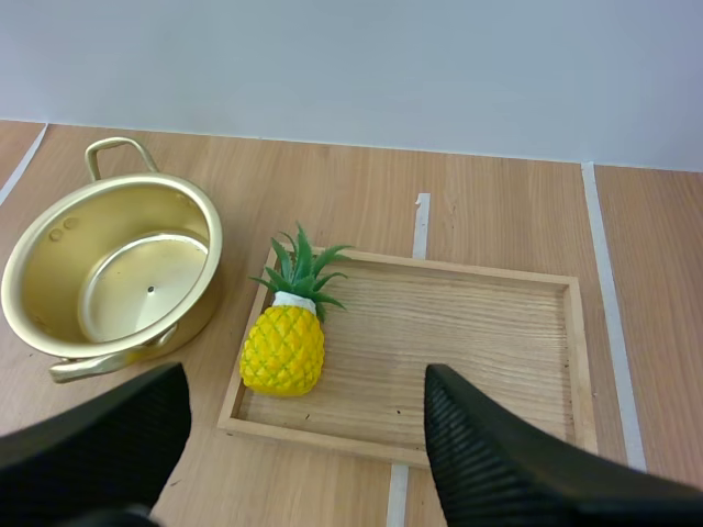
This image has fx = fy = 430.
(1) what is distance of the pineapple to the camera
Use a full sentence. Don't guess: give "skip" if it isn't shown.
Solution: Relative to the camera, the pineapple sits at a depth of 28.6 cm.
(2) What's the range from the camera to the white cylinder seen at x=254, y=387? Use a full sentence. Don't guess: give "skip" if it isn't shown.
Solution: skip
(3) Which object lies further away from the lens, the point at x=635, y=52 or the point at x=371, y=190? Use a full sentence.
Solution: Out of the point at x=635, y=52 and the point at x=371, y=190, the one further from the camera is the point at x=371, y=190.
